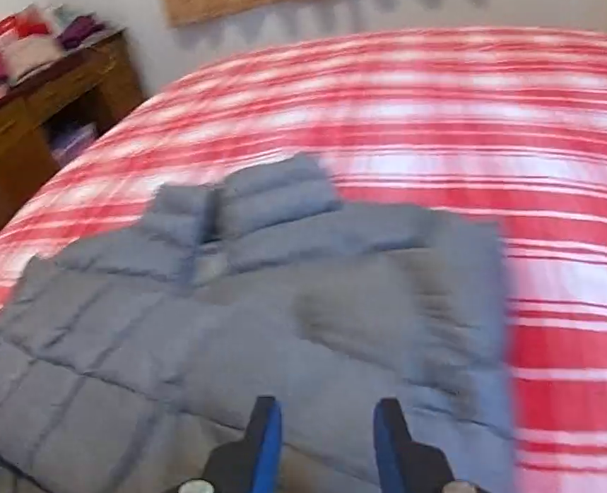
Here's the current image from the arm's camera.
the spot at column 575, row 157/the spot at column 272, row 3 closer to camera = the spot at column 575, row 157
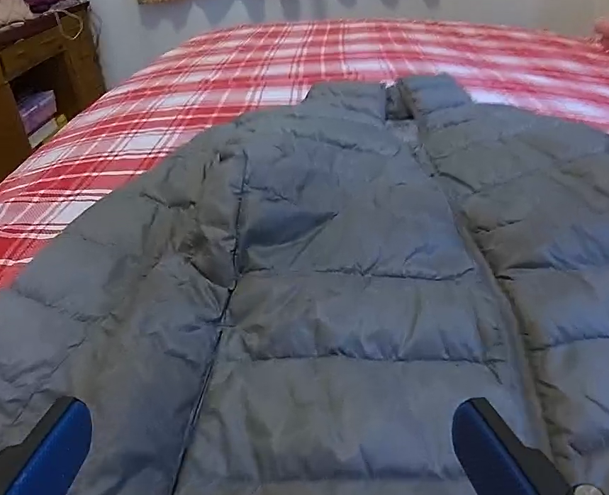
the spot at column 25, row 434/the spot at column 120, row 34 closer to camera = the spot at column 25, row 434
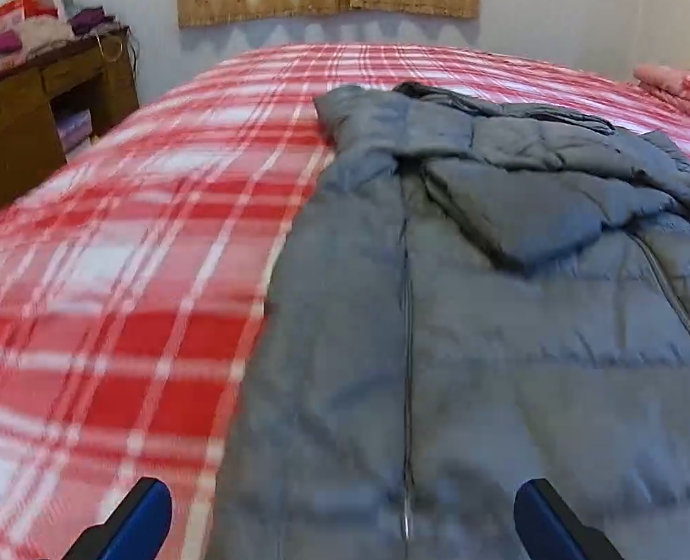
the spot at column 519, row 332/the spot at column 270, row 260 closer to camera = the spot at column 519, row 332
